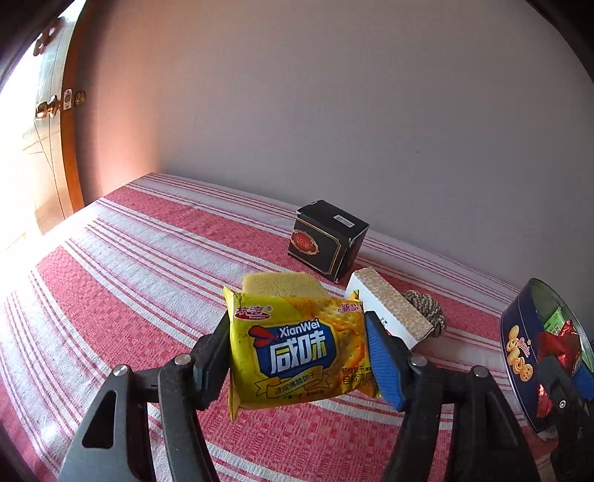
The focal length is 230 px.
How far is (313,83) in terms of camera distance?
256 millimetres

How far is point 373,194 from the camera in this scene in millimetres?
323

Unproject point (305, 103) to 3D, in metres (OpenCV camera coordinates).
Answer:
(0.010, -0.215, 0.276)

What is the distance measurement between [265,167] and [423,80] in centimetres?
27.7

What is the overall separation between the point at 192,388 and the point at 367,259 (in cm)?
24.7

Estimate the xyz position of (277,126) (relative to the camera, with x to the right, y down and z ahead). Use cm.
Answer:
(-3.1, -19.2, 30.5)

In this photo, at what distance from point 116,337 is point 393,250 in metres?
0.34

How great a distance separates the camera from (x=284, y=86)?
0.880ft

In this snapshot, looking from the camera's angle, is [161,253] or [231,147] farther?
[231,147]

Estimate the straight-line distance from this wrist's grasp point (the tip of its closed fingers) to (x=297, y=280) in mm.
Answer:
57

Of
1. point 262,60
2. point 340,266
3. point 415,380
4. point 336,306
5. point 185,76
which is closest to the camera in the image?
point 415,380

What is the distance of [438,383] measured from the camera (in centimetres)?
6.2

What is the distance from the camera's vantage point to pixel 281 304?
10.6 cm

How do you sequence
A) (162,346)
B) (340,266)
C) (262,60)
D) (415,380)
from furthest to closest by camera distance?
(262,60), (340,266), (162,346), (415,380)

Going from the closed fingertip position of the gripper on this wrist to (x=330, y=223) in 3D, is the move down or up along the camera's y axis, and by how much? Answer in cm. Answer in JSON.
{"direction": "up", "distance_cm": 6.3}

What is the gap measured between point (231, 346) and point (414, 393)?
76 mm

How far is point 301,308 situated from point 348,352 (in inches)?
1.25

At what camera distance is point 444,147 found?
25.0 centimetres

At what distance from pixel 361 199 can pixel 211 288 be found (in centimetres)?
24.9

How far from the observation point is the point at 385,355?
8.7 centimetres

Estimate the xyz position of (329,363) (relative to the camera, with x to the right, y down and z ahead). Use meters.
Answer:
(0.014, 0.050, 0.097)

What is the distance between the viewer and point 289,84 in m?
0.27

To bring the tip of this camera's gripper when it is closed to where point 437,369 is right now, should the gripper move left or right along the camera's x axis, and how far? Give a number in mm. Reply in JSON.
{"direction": "right", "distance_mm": 56}

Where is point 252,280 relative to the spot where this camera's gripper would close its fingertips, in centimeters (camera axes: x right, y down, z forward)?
(-3.6, -1.5, 4.9)

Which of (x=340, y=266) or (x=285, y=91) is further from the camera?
(x=285, y=91)

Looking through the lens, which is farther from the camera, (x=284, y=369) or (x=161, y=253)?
(x=161, y=253)

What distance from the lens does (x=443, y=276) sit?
0.922 ft
